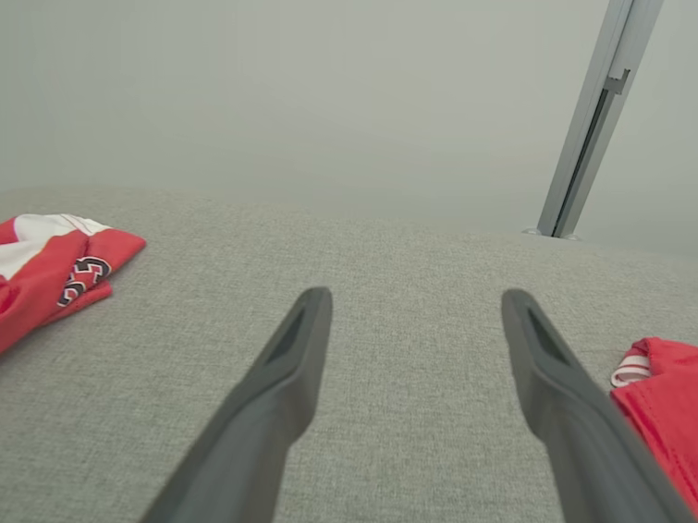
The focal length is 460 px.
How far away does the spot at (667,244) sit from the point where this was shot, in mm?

686 millimeters

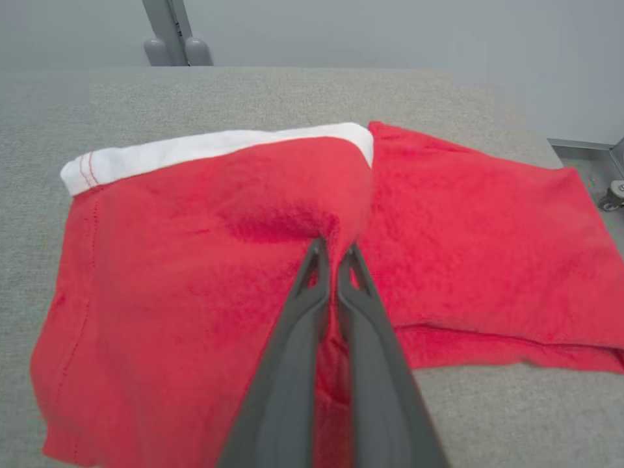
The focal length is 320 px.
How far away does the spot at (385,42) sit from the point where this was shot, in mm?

552 millimeters

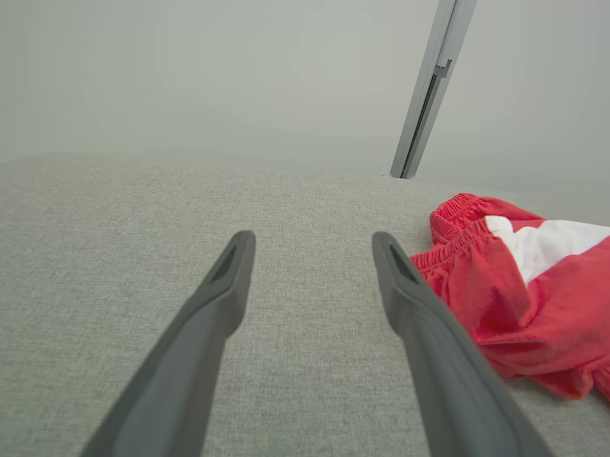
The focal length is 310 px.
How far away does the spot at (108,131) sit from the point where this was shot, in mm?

703 millimeters

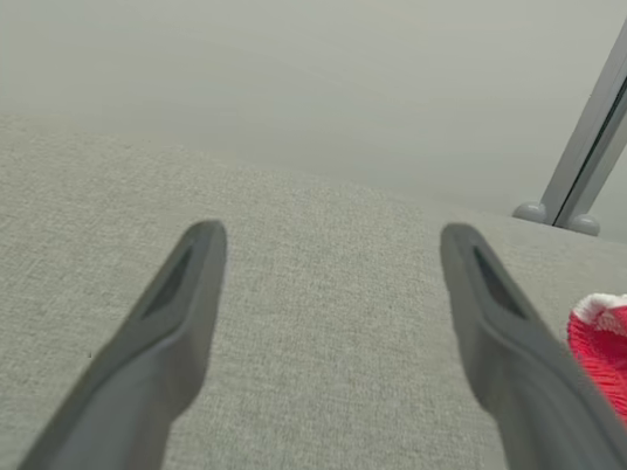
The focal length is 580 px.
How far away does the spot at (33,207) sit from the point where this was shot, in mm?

315 millimeters

